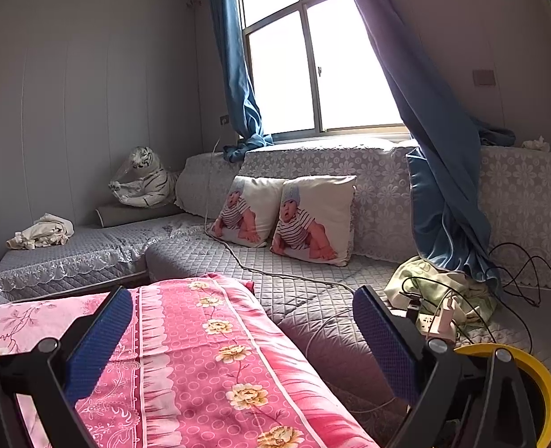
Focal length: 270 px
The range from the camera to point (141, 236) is 1.55 m.
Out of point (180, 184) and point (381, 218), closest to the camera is point (381, 218).
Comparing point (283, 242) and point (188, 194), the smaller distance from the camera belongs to point (283, 242).
